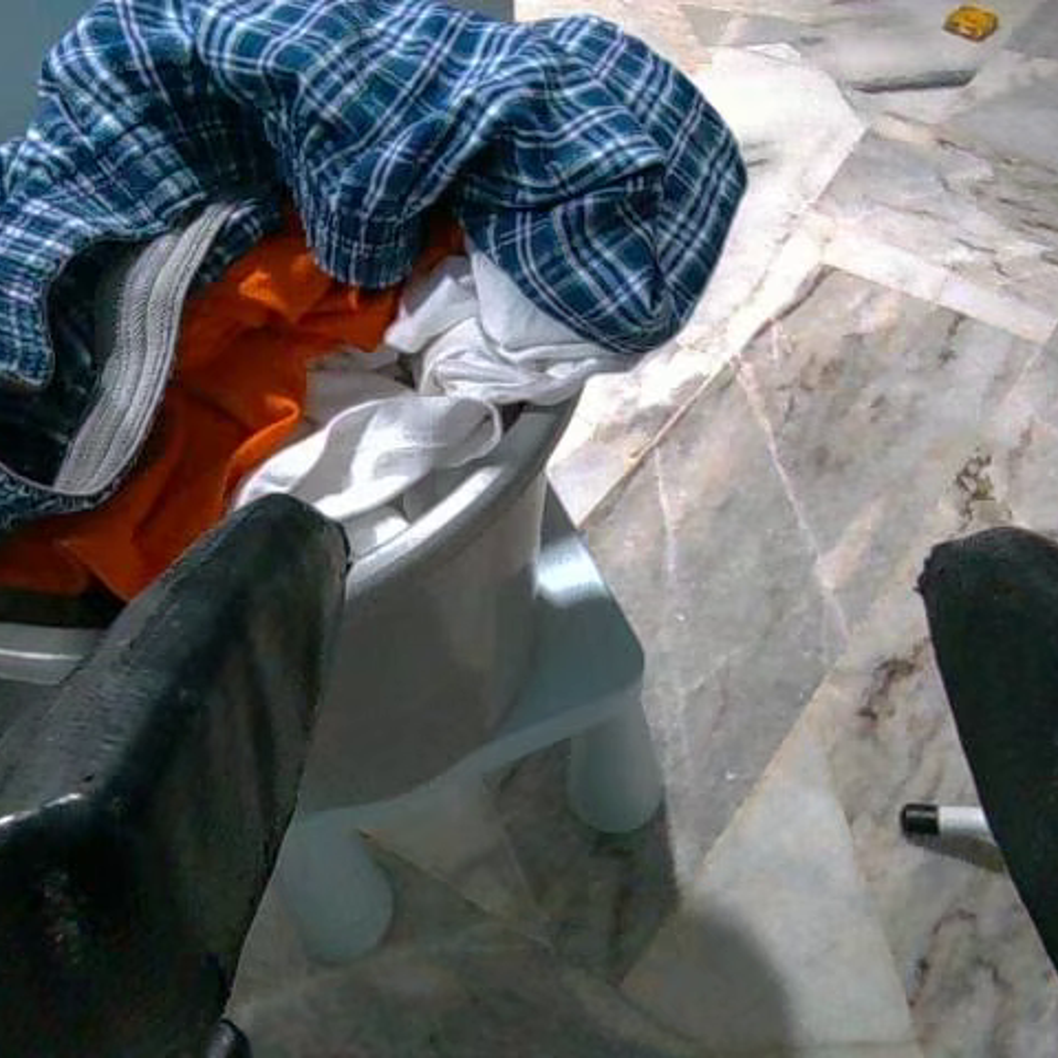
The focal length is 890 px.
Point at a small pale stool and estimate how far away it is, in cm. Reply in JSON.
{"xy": [580, 699], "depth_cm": 62.3}
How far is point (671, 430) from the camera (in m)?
1.087
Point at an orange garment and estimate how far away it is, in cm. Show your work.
Location: (276, 309)
Edge pixels: (40, 591), (325, 275)
Size in the image = sqrt((325 - 40)^2 + (591 - 275)^2) = 426 px
Physical size ≈ 15.0 cm
Depth = focal length * physical size / size in the image = 890 * 15.0 / 426 = 31.3 cm
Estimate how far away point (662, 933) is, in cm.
78.6
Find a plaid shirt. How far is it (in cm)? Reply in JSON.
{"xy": [580, 159], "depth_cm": 29.1}
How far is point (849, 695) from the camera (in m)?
0.896
